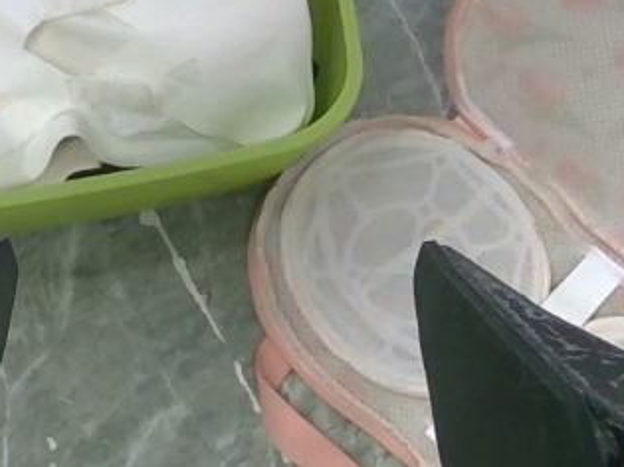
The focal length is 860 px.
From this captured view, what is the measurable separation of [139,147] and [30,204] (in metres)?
0.079

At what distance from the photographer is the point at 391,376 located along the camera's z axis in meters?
0.460

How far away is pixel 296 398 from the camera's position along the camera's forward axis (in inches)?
17.97

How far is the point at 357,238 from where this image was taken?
49.9 cm

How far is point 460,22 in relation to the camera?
0.516 metres

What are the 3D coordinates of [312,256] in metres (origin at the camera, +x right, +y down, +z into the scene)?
(-0.001, 0.012, 0.487)

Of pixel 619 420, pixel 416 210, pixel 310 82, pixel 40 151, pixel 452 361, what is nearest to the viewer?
pixel 619 420

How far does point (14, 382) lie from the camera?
44.0 cm

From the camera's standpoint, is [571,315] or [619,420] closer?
[619,420]

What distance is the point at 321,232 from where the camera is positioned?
0.494 metres

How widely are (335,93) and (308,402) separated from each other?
163 millimetres

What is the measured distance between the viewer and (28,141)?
437mm

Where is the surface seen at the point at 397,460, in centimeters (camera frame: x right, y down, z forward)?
(4.2, 11.4, 44.9)

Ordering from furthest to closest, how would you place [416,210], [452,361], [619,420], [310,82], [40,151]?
[416,210], [310,82], [40,151], [452,361], [619,420]

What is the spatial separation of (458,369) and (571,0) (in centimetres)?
39.5

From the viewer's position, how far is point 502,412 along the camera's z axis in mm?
103

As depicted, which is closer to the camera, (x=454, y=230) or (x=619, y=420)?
(x=619, y=420)

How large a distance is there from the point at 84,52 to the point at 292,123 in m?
0.118

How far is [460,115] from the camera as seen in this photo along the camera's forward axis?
53.8 cm

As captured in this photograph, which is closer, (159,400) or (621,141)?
(159,400)

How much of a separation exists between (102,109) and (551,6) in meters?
0.255

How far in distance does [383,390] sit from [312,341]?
45 mm

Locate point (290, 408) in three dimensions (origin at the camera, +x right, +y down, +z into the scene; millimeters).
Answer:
(-12, 89, 450)
